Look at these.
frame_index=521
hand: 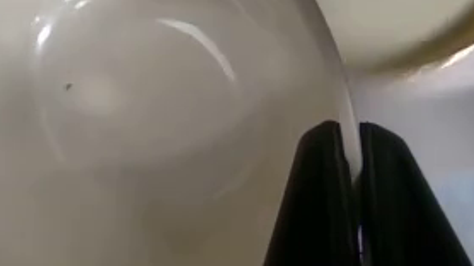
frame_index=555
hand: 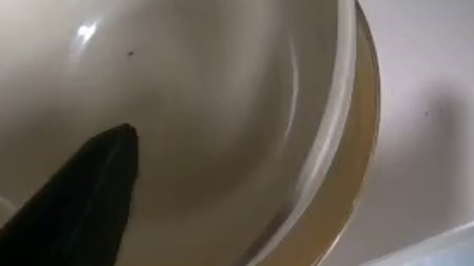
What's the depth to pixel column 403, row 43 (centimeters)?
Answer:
19.5
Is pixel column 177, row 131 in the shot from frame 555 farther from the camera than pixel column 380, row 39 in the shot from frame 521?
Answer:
No
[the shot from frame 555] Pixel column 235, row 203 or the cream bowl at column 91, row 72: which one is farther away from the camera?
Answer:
cream bowl at column 91, row 72
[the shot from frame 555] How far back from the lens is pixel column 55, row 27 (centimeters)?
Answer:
18.9
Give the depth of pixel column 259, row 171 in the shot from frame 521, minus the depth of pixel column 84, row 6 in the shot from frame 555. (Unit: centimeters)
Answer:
-2.9
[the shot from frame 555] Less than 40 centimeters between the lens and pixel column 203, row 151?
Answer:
Yes
